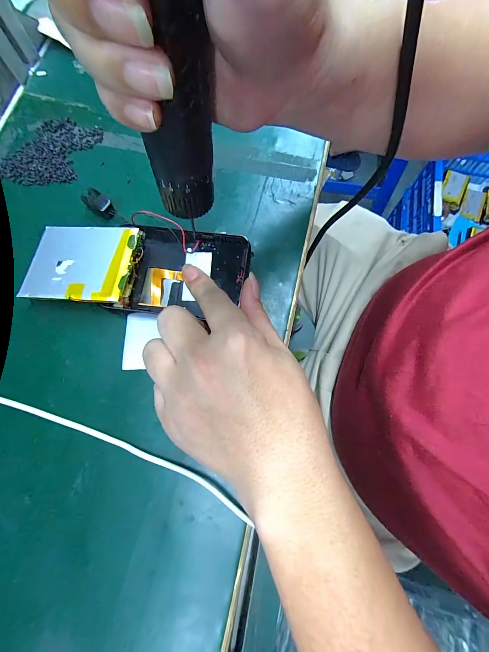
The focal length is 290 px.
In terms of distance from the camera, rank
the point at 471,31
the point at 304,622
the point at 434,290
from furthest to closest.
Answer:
the point at 434,290 > the point at 471,31 > the point at 304,622

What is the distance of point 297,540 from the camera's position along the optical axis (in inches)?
5.70

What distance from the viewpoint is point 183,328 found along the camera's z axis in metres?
0.17

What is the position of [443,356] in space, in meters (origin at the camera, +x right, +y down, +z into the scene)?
(0.149, 0.023, 0.216)

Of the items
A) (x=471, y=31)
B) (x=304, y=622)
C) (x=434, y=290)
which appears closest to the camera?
(x=304, y=622)

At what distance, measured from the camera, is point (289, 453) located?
0.499ft

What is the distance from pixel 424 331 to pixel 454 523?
0.450ft

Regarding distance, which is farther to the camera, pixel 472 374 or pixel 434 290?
pixel 434 290

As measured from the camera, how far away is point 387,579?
148mm

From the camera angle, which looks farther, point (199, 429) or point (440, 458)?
point (440, 458)

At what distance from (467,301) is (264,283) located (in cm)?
15.5

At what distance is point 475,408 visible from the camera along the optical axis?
7.81 inches

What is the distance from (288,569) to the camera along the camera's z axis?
146mm

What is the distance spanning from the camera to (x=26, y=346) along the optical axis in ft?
0.71

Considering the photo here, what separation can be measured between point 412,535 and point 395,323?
187 millimetres

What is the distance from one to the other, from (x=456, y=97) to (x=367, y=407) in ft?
0.77

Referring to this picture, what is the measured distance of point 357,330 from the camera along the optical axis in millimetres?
342

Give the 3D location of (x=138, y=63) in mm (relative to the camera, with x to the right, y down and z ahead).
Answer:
(-35, -87, 96)

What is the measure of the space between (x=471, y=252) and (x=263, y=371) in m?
0.22

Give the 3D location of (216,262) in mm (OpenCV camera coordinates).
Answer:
(-22, -50, 227)

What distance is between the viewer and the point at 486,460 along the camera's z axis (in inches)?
7.39

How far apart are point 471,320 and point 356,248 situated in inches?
8.85
